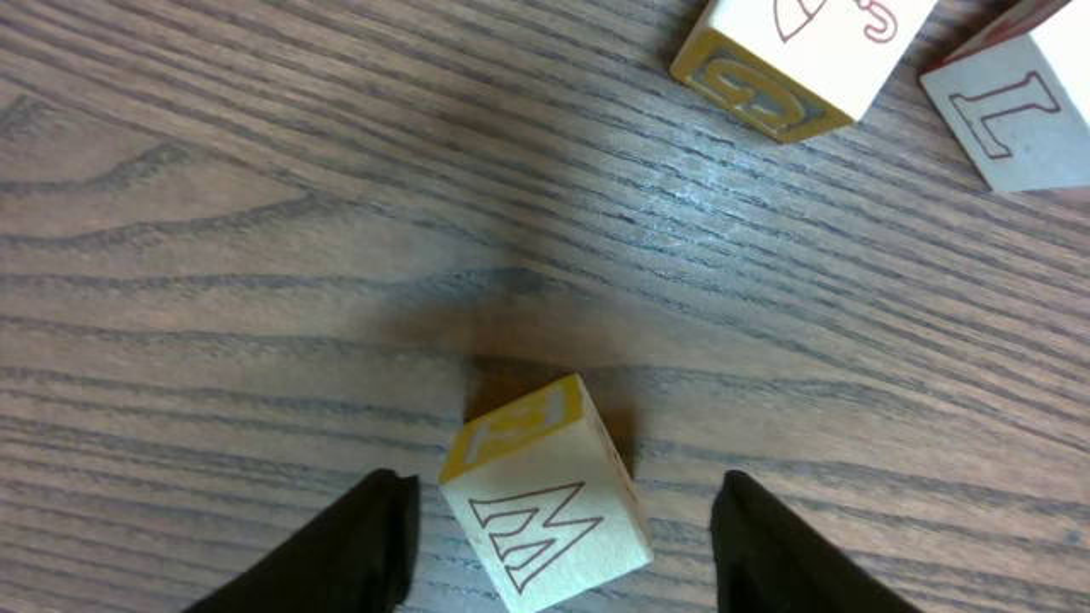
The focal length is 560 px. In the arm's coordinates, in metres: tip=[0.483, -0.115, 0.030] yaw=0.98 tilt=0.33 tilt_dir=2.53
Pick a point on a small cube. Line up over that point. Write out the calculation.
Small cube: pixel (1009, 87)
Spot straight below the gripper: (541, 498)
Gap right in the picture ~ 0.083 m
Gap up in the picture ~ 0.072 m
Picture right, in the arm's axes = (cos(yaw), sin(yaw)) = (cos(0.98), sin(0.98)) = (0.557, 0.830)
Picture up, in the arm's axes = (-sin(yaw), cos(yaw)) = (-0.830, 0.557)
Move = gap right * picture right + gap up * picture up = 0.083 * (0.557, 0.830) + 0.072 * (-0.830, 0.557) = (-0.014, 0.109) m
New position = tip + move = (0.483, -0.115) + (-0.014, 0.109) = (0.469, -0.006) m
Length of the move = sqrt((-0.014)**2 + 0.109**2) = 0.110 m
Lined up to begin with (within 0.02 m)? 0.110 >= 0.02, so no
